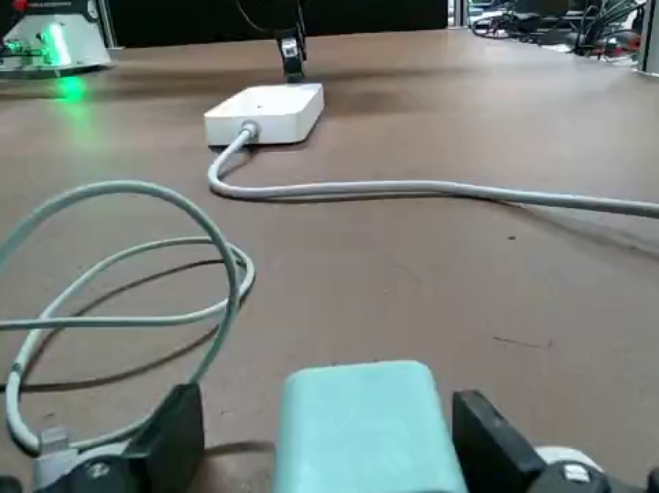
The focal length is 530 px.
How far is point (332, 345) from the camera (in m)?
0.19
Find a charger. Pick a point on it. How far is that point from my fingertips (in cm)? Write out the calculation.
Where the fingertips would meet: at (334, 396), depth ≈ 15.6 cm
Charger: at (362, 470), depth ≈ 10.9 cm
Forward = object depth - fingertip depth = 10.9 - 15.6 = -4.7 cm
Right of the fingertips ≈ 0.8 cm
Down from the fingertips ≈ -0.1 cm
Straight-line distance = sqrt(forward^2 + right^2 + down^2) = sqrt((-4.7)^2 + 0.8^2 + (-0.1)^2) = 4.8 cm
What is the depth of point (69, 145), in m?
0.50
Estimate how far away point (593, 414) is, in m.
0.15
